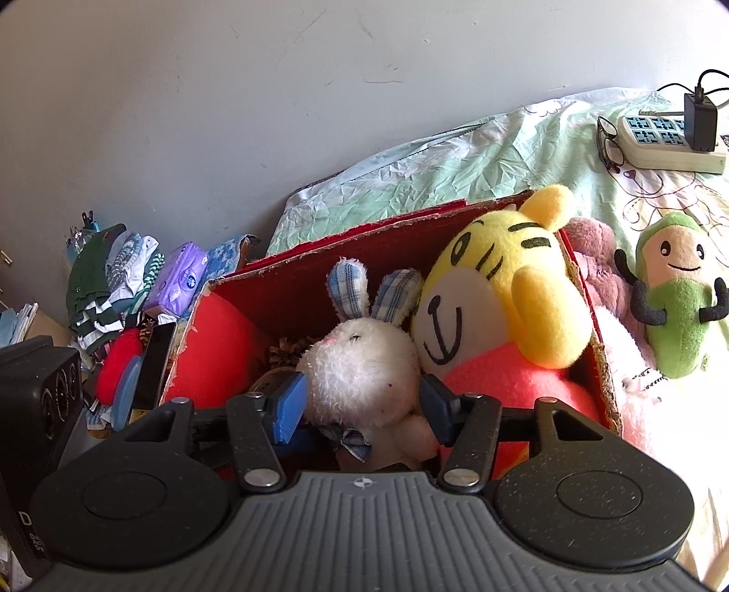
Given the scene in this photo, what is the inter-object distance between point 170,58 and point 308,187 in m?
0.378

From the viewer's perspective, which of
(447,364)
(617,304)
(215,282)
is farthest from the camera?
(215,282)

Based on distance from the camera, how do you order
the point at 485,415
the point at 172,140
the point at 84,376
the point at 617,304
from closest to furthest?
1. the point at 485,415
2. the point at 617,304
3. the point at 172,140
4. the point at 84,376

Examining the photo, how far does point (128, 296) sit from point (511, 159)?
733 mm

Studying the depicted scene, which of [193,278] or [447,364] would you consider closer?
[447,364]

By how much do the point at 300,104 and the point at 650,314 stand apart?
568 millimetres

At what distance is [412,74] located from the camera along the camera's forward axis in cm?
45.6

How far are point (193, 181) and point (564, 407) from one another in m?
0.756

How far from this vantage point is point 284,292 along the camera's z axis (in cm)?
28.8

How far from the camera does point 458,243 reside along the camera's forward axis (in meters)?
0.178

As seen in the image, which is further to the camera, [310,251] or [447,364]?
[310,251]

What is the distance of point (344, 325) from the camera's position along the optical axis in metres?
0.205

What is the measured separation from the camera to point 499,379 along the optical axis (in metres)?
0.134

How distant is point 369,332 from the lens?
0.632ft

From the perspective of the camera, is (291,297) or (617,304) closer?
(617,304)

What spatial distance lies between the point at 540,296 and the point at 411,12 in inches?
19.40

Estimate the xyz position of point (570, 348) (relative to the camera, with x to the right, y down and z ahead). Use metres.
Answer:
(0.081, 0.021, 0.115)

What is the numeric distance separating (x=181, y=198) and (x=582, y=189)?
2.509ft

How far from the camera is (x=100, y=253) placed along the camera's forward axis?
0.550 meters

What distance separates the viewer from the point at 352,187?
0.531 metres

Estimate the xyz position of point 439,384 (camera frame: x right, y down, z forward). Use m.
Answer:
(0.027, 0.032, 0.118)

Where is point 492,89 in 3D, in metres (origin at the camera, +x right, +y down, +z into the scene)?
(0.210, -0.339, 0.456)

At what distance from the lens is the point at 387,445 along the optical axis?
17.8 centimetres
